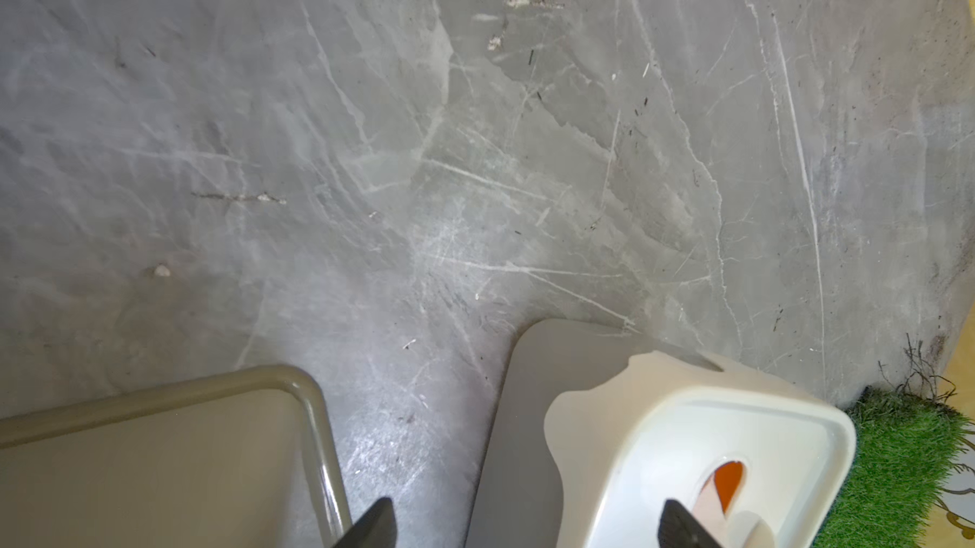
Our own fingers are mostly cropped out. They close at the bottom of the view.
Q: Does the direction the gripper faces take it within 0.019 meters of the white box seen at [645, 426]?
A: No
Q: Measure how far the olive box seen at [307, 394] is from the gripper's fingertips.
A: Around 0.116 meters
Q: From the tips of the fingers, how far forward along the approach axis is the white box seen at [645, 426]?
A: Around 0.031 meters
